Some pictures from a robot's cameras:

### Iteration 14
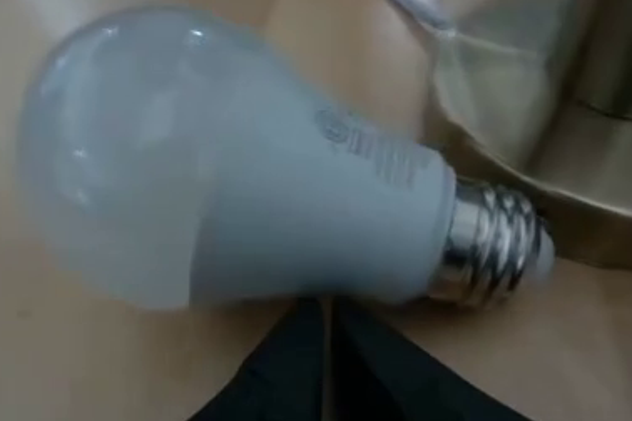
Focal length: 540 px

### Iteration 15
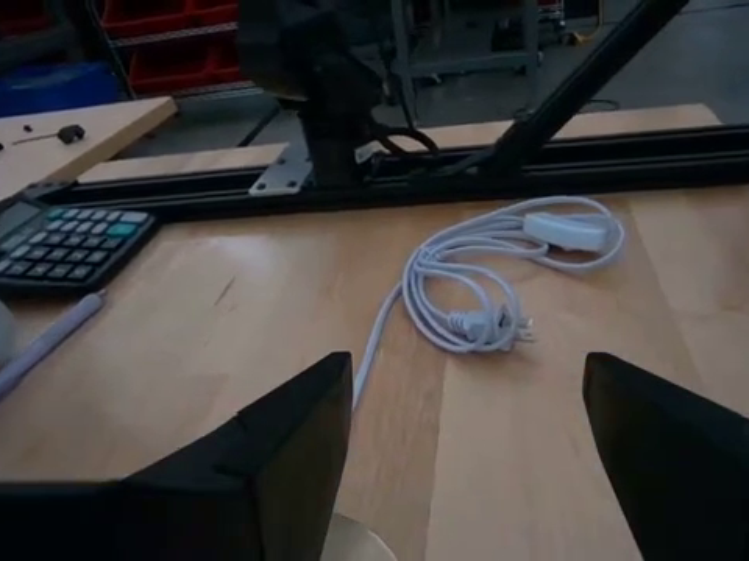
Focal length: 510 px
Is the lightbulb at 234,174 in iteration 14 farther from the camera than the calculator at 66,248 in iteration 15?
Nope
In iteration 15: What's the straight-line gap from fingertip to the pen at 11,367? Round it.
35 centimeters
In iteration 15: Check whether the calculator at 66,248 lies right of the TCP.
Nope
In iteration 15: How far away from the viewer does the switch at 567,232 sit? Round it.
34 centimeters
